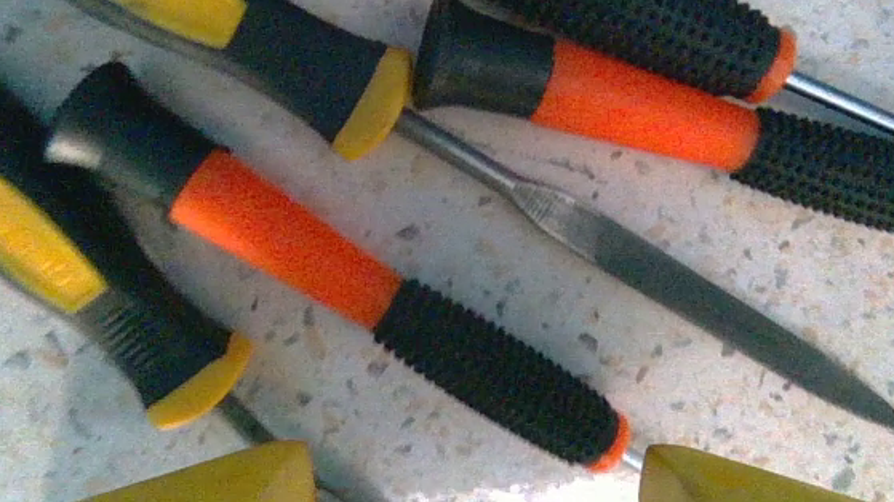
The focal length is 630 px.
- What are the components, in centimetres, of the vector that starts at the fingertips and ends at the metal blade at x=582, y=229? Use camera axes x forward, y right, z down.
= (0.4, 1.7, -3.7)
